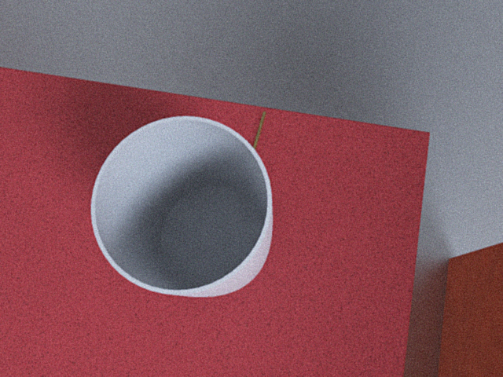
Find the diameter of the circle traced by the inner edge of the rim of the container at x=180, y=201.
0.117 m
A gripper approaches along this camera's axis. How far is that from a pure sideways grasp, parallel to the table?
76°
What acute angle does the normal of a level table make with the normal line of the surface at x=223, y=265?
0°
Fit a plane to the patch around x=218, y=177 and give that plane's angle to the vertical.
3°
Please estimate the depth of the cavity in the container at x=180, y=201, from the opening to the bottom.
0.174 m
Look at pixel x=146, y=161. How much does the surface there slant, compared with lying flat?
90°
